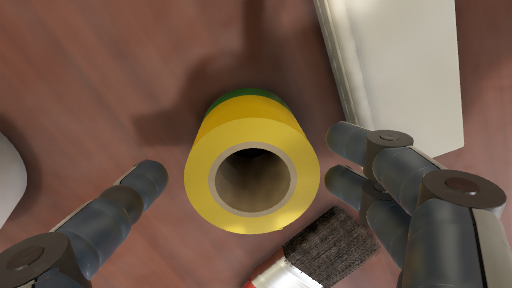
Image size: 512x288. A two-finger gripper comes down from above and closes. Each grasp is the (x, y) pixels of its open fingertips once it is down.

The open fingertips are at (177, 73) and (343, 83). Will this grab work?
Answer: No

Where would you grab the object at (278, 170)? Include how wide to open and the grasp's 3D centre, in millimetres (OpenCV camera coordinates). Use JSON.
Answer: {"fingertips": [[176, 158], [324, 146]], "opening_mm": 83, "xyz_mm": [-3, 5, 146]}

